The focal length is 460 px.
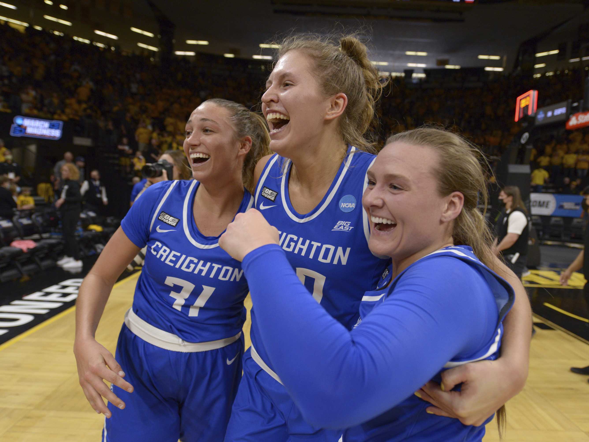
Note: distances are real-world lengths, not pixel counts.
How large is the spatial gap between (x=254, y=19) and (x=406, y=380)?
62.8 feet

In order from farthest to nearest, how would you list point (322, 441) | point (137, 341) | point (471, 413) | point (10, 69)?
point (10, 69) → point (137, 341) → point (322, 441) → point (471, 413)

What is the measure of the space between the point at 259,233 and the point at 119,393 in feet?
3.57

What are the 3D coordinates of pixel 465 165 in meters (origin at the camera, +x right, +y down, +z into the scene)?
(0.38, -0.12, 1.01)

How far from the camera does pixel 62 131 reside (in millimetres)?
12553

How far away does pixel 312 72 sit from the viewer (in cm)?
143

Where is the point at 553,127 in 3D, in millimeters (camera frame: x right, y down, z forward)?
(9057, -3249, 15901)

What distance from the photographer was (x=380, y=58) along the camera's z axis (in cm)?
2119

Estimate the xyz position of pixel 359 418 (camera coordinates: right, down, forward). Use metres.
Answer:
(0.10, 0.32, 0.73)

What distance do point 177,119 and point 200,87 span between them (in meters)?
2.85

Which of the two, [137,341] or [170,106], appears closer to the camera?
[137,341]

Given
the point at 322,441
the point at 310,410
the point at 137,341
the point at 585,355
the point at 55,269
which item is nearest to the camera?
the point at 310,410

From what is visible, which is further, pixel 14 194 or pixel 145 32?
pixel 145 32

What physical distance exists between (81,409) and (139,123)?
1341 cm

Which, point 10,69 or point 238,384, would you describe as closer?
point 238,384

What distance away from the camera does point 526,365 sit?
102 cm

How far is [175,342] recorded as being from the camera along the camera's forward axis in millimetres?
1649

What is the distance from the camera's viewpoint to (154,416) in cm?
163

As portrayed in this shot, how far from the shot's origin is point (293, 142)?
1417mm

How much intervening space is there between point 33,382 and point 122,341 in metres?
2.40

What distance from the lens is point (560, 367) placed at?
4350 mm

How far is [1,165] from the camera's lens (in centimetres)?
886

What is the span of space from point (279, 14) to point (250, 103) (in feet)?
11.8
